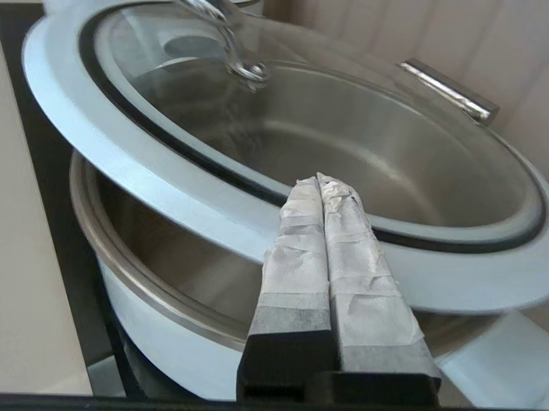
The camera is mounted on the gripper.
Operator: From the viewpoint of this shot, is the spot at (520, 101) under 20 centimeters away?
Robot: No.
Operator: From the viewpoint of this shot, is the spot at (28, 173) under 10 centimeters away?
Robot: No.
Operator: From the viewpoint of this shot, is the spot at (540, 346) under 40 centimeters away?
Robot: Yes.
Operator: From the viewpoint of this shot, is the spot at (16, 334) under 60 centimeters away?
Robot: Yes.
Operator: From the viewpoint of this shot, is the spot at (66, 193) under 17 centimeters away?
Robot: No.
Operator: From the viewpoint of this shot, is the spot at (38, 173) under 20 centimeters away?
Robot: No.
